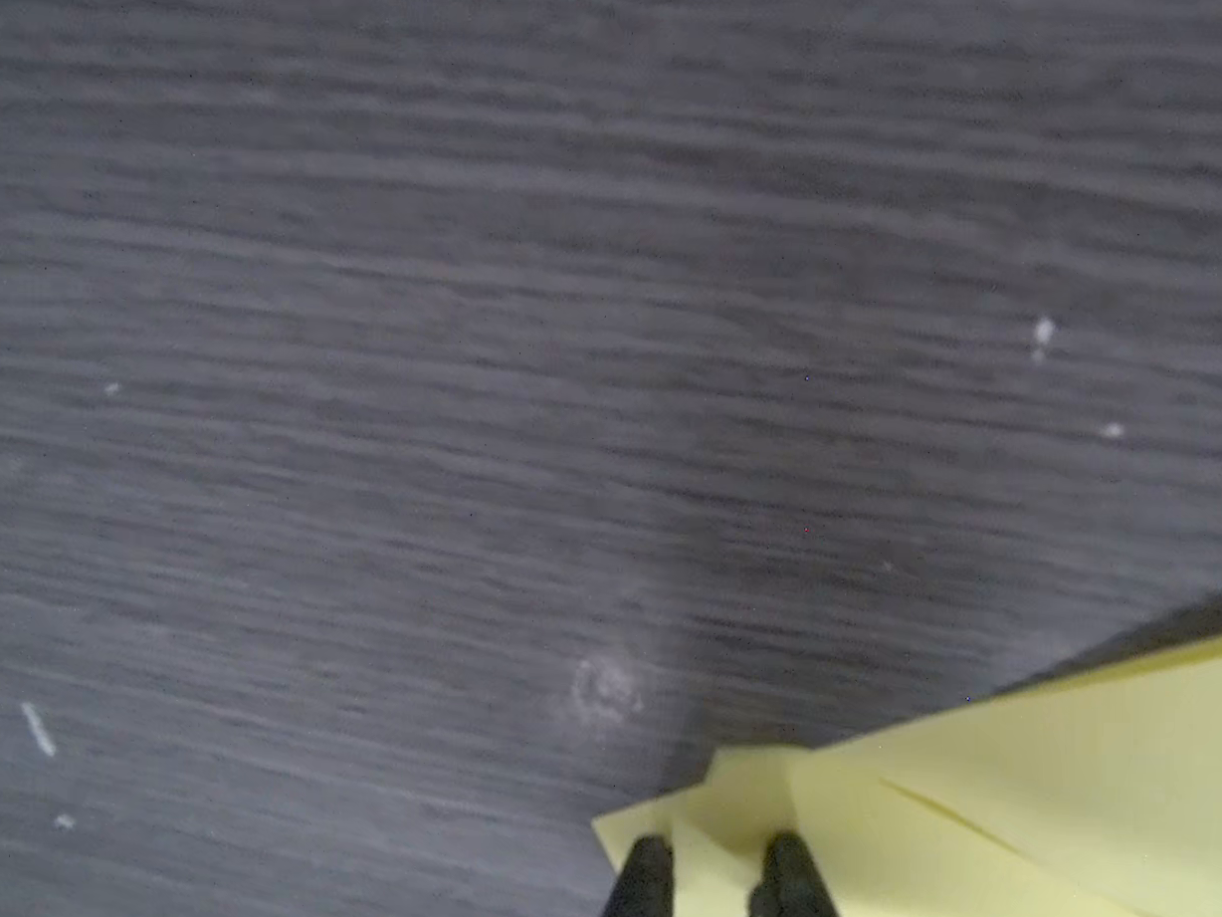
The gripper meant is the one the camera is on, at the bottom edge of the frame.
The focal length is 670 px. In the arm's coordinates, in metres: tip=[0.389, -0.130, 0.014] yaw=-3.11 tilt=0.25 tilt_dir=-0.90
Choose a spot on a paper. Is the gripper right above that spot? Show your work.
Paper: at (1127, 909)
Going straight down, the gripper lands at: (705, 863)
Error right in the picture ≈ 0.057 m
Error up in the picture ≈ 0.001 m
Picture right, in the arm's axes = (cos(yaw), sin(yaw)) = (cos(-3.11), sin(-3.11)) = (-1.000, -0.032)
Picture up, in the arm's axes = (-sin(yaw), cos(yaw)) = (0.032, -1.000)
Move = error right × picture right + error up × picture up = 0.057 × (-1.000, -0.032) + 0.001 × (0.032, -1.000) = (-0.057, -0.003) m
New position = tip + move = (0.389, -0.130) + (-0.057, -0.003) = (0.332, -0.133) m
Length of the move = √((-0.057)² + (-0.003)²) = 0.057 m
Lined up (within 0.02 m)? 0.057 ≥ 0.02, so no
